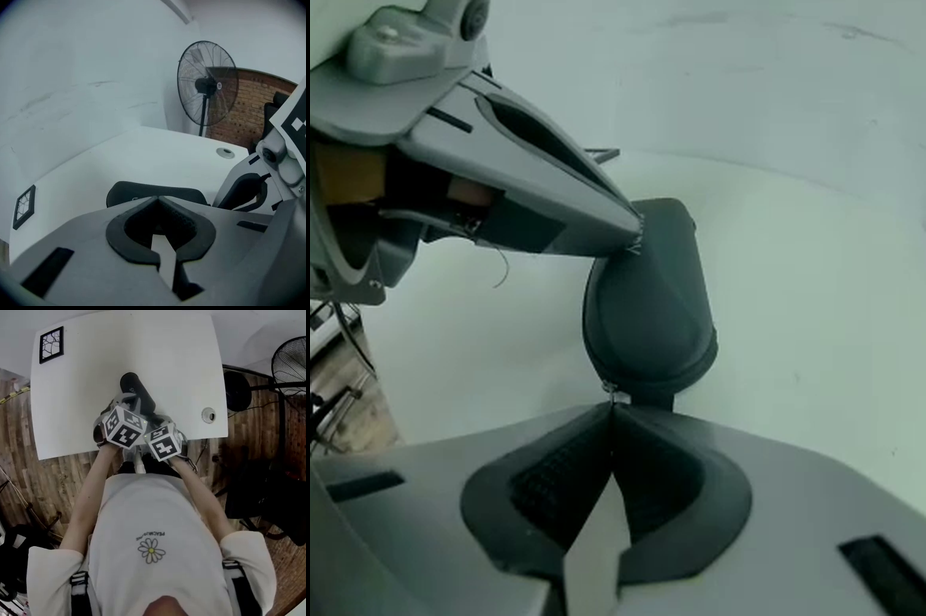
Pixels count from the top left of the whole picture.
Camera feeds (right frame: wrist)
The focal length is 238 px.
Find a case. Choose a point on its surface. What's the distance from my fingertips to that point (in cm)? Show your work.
Where the fingertips would meet: pixel (603, 401), depth ≈ 10.7 cm
Case: pixel (649, 309), depth ≈ 10.7 cm
Forward = object depth - fingertip depth = 10.7 - 10.7 = 0.0 cm
Right of the fingertips ≈ 2.1 cm
Down from the fingertips ≈ -4.4 cm
Distance = √(forward² + right² + down²) = √(0.0² + 2.1² + (-4.4)²) = 4.9 cm
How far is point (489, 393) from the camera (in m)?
0.14
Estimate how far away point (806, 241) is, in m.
0.22
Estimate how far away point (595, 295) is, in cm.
11.6
